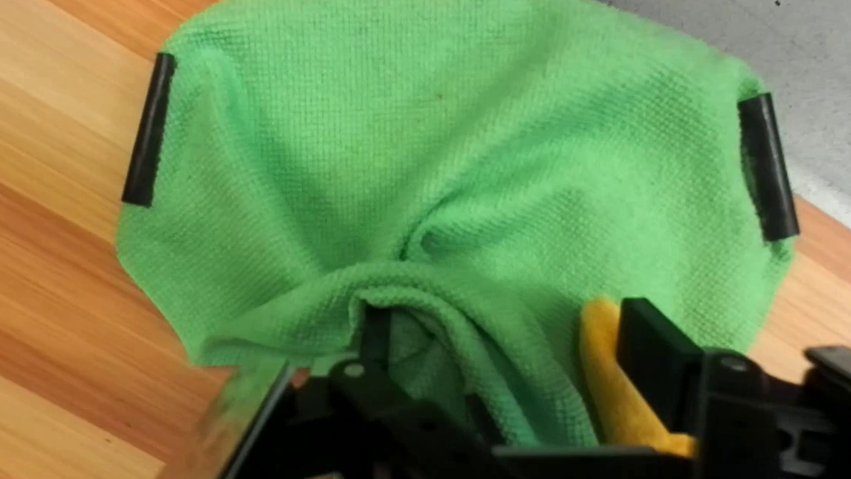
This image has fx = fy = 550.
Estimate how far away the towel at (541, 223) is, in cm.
17.4
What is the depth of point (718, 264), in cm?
17.2
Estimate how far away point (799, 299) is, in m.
0.185
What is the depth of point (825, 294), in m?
0.185
